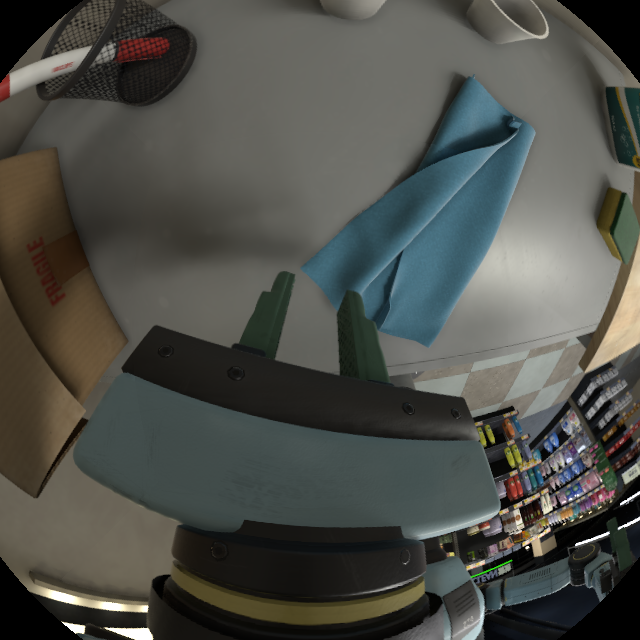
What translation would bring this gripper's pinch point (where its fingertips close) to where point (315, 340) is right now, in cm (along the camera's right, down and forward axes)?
(-0.3, 3.6, 8.5)

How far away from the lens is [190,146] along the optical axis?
0.133 metres

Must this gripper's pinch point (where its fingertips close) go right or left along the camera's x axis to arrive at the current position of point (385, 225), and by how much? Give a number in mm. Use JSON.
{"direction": "right", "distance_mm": 49}

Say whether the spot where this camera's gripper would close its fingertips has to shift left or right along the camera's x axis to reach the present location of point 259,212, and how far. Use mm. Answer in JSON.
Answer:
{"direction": "left", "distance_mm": 45}

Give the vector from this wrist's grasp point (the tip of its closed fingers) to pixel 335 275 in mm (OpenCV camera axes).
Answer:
(14, -20, 41)

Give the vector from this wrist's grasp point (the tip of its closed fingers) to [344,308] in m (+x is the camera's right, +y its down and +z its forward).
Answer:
(0.016, 0.009, -0.010)

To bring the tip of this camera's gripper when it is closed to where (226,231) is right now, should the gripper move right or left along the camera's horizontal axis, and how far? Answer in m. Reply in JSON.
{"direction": "left", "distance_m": 0.074}

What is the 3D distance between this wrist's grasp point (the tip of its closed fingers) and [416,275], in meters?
0.096

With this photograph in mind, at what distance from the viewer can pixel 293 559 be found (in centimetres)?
2.3

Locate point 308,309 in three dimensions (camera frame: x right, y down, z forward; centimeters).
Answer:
(-1.0, -0.9, 21.7)

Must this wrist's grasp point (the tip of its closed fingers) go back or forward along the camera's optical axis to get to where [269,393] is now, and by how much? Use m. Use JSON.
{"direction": "back", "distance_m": 0.095}

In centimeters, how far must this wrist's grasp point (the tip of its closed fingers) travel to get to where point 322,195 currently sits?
7.6

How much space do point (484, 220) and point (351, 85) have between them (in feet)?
0.475

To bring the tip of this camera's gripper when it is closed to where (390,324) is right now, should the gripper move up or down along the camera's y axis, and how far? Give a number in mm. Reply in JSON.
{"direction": "down", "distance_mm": 20}

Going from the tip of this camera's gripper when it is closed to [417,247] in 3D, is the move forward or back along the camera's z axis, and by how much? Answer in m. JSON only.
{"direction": "forward", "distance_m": 0.025}

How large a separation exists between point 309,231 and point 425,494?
17.6cm

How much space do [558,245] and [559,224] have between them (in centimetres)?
2.4

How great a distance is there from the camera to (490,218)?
0.148 meters

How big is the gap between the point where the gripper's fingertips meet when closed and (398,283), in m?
0.083

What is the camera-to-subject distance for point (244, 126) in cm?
12.8
